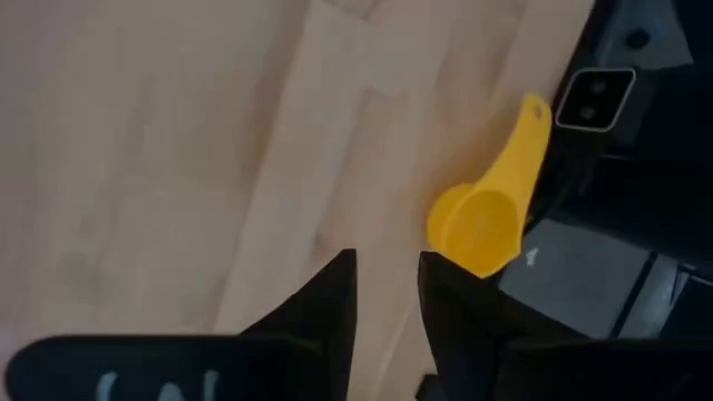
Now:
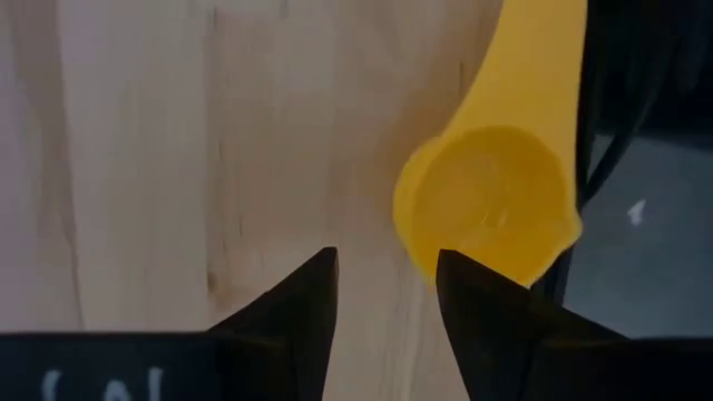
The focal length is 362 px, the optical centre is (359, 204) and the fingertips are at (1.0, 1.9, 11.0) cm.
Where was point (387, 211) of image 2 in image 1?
[423, 215]
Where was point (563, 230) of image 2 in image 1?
[512, 249]
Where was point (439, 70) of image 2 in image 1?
[475, 142]
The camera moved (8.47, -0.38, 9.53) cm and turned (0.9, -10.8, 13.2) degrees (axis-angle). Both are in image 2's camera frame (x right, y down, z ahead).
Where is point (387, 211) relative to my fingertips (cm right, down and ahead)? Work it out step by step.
In image 1: (423, 215)
Lens distortion: small
Without the rotation = (423, 215) rotated by (-0.9, 10.8, -13.2) degrees = (498, 198)
Shift in x = 498 - 387 = 111 px
Pixels from centre = 498 - 359 = 139 px
Depth = (focal length * move right - pixels from centre * move ahead) / shift = (362 * 8.47 - 139 * 9.53) / 111 = (3066.14 - 1324.67) / 111 = 1741.47 / 111 = 15.7 cm
Right of the camera = (x - centre x) * depth / focal length = (387 - 359) * 15.7 / 362 = 1.2 cm
Down from the camera = (y - centre y) * depth / focal length = (211 - 204) * 15.7 / 362 = 0.3 cm
From the fingertips = (right, down, depth) - fingertips = (1.2, 0.3, 15.7) - (1.0, 1.9, 11.0) = (0.2, -1.6, 4.7) cm
Is that point where the fingertips would close? no
